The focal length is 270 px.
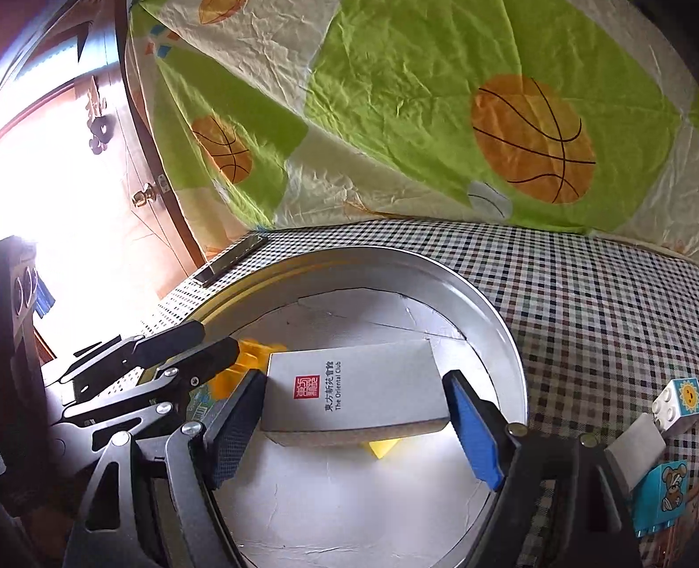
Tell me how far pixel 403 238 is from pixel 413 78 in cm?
22.0

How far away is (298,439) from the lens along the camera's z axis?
0.10 meters

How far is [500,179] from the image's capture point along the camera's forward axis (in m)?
0.28

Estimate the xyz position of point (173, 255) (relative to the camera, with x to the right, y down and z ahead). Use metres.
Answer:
(-0.576, -0.101, 0.757)

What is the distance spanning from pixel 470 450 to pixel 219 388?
177mm

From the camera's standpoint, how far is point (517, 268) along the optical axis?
258 mm

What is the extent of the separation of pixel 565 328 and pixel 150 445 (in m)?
0.28

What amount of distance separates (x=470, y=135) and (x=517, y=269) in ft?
0.54

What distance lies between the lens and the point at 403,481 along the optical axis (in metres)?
0.12

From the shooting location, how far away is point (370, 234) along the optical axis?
0.41 metres

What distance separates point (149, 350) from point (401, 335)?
0.619ft

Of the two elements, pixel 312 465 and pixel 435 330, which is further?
pixel 435 330

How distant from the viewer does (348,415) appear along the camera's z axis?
0.10 m

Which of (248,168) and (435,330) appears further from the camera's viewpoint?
(248,168)

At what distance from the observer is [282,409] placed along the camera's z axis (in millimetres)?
100

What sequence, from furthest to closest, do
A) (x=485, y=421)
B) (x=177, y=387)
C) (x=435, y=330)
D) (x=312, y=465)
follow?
(x=435, y=330), (x=312, y=465), (x=177, y=387), (x=485, y=421)

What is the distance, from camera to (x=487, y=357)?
0.16 metres

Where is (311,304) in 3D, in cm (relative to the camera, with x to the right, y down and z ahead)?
(-3.8, 2.0, 27.4)

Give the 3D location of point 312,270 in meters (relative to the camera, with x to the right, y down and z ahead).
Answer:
(-0.035, -0.013, 0.262)

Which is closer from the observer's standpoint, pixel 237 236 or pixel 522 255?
pixel 522 255

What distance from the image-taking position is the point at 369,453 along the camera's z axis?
144mm

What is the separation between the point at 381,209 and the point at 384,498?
38.5 centimetres

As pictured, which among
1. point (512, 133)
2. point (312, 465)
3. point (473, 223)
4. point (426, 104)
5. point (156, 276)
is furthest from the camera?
point (156, 276)
